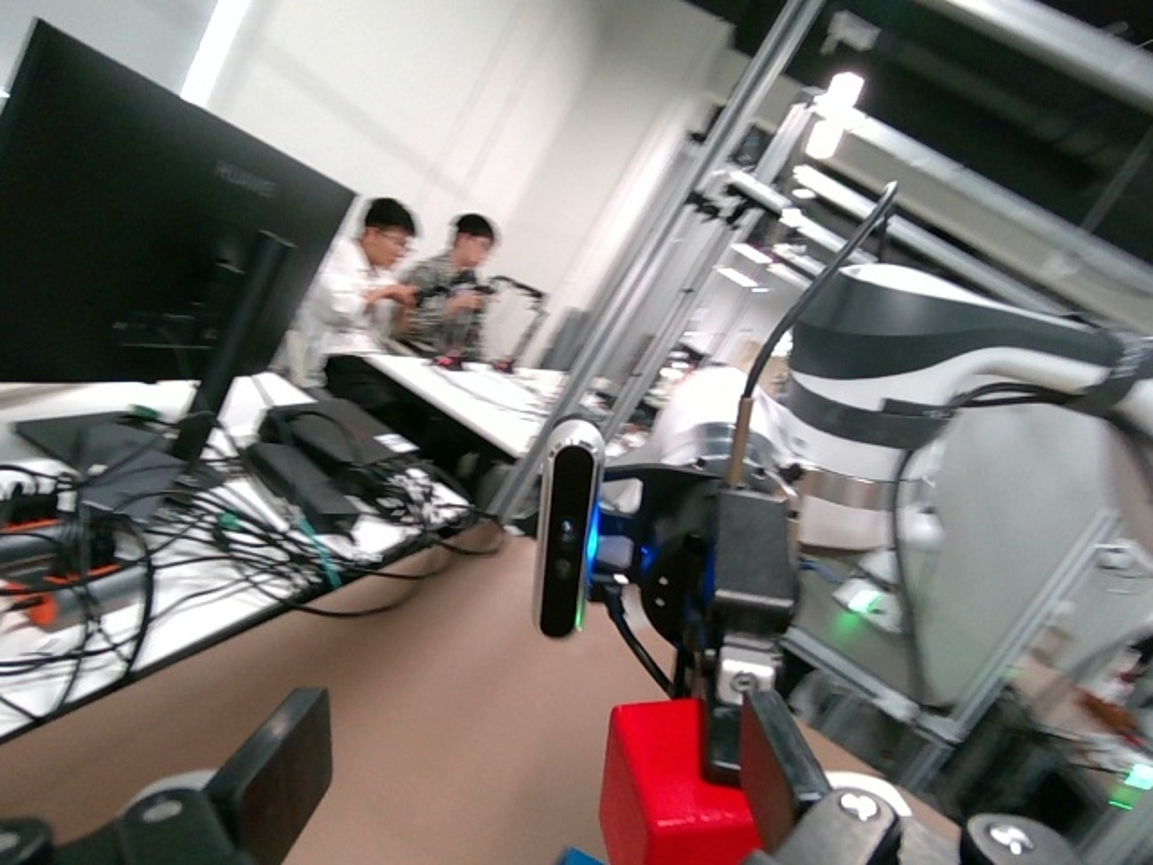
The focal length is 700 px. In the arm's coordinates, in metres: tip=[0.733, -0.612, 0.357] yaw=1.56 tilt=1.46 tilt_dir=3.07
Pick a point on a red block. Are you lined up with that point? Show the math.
Red block: pixel (671, 786)
Where the gripper would land if lowered straight down: below the picture
Offset right in the picture: about 0.069 m
Offset up in the picture: about 0.059 m
Picture right, in the arm's axes = (cos(yaw), sin(yaw)) = (cos(1.56), sin(1.56)) = (0.011, 1.000)
Picture up, in the arm's axes = (-sin(yaw), cos(yaw)) = (-1.000, 0.011)
Move = offset right * picture right + offset up * picture up = 0.069 * (0.011, 1.000) + 0.059 * (-1.000, 0.011) = (-0.058, 0.070) m
New position = tip + move = (0.733, -0.612) + (-0.058, 0.070) = (0.675, -0.542) m
Length of the move = sqrt((-0.058)^2 + 0.070^2) = 0.091 m
Lined up (within 0.02 m)? 0.091 >= 0.02, so no
